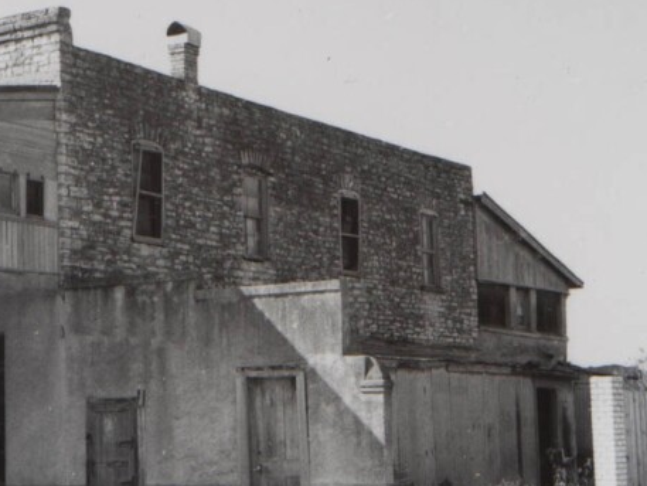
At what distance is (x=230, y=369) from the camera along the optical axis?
2076 centimetres

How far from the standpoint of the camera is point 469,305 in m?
33.9

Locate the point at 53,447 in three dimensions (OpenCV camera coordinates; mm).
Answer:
(-4333, 3267, 21968)

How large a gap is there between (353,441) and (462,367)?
313 centimetres

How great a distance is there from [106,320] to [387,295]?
1016cm

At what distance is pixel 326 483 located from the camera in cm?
1988

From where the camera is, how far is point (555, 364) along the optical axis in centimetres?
2694

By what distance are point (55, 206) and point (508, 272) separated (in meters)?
16.4

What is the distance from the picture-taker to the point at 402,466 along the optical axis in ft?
66.0

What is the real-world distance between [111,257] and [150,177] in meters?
1.99

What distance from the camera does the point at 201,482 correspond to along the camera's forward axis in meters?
20.8

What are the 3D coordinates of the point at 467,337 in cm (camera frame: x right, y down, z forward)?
(351, 231, 3365)

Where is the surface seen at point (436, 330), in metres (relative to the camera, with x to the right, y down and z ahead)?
(2.65, 2.05, 32.32)

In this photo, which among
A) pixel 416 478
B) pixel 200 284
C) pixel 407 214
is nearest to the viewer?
pixel 416 478

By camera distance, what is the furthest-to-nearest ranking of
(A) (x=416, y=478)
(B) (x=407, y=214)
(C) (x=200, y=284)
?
(B) (x=407, y=214) → (C) (x=200, y=284) → (A) (x=416, y=478)

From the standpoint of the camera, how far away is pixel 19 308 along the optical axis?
887 inches

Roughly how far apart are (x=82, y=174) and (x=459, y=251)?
13.3m

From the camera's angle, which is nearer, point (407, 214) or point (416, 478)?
point (416, 478)

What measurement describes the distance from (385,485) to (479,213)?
53.6ft

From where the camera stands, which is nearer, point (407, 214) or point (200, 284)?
point (200, 284)

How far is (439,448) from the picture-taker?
21176 millimetres

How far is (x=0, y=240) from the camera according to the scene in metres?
21.3
